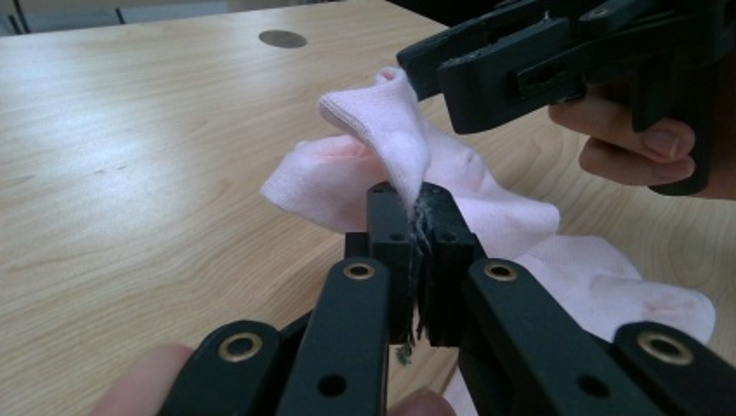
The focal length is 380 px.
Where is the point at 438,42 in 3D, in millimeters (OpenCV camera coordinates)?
(30, -70, 159)

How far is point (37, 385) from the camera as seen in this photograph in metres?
0.124

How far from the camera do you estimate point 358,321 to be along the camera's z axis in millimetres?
61

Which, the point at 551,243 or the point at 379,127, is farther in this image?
the point at 551,243

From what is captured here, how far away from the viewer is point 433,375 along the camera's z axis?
150mm

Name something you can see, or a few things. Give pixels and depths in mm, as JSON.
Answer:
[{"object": "small soft pink knit sock", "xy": [391, 156], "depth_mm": 104}]

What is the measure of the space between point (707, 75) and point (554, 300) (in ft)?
0.466

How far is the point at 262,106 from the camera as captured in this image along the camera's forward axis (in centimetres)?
28.0

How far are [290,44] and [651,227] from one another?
0.347 metres

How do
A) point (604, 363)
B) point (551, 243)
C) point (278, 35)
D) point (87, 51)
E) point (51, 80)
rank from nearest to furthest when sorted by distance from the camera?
point (604, 363) → point (551, 243) → point (51, 80) → point (87, 51) → point (278, 35)

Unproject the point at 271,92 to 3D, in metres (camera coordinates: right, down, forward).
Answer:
(-0.076, -0.091, 0.297)

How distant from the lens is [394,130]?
0.112 metres

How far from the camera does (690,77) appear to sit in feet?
0.475

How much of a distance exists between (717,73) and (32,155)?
321 mm

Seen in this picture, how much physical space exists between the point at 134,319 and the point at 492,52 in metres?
0.159

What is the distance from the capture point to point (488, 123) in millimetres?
120

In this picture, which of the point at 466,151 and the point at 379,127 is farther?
the point at 466,151

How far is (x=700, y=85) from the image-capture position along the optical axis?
14.5 cm
